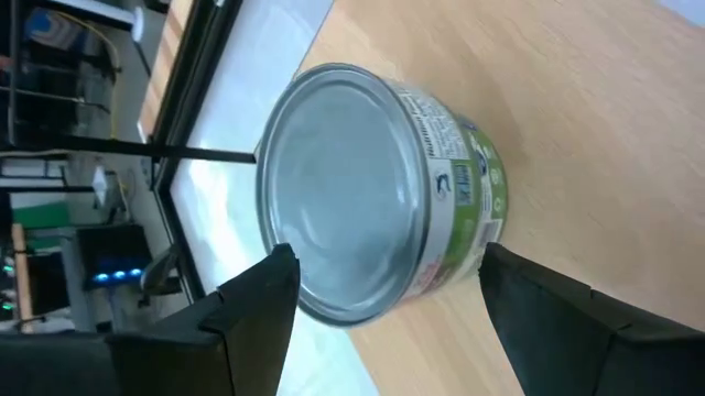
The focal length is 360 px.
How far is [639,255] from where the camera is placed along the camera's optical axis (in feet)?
0.353

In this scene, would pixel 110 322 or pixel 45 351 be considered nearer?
pixel 45 351

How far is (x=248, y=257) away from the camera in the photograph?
14.36 inches

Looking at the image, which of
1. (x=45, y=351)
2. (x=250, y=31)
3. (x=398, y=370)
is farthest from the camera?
(x=250, y=31)

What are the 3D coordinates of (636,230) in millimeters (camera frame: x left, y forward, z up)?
(-86, 108, -9)

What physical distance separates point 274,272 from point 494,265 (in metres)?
0.057

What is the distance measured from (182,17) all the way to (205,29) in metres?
0.088

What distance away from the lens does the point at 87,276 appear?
128.10 inches

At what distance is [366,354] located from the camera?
18.9 cm

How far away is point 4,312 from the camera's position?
3115mm

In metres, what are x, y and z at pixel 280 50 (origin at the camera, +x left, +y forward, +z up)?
(0.067, 0.315, 0.135)

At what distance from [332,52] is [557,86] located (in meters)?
0.121

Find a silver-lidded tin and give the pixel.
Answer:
(364, 204)

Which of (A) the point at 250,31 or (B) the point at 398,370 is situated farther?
(A) the point at 250,31

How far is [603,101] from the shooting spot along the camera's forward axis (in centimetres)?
11.2

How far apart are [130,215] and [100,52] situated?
7.006ft

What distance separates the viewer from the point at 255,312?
7.0 cm

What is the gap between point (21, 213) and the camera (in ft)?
13.518
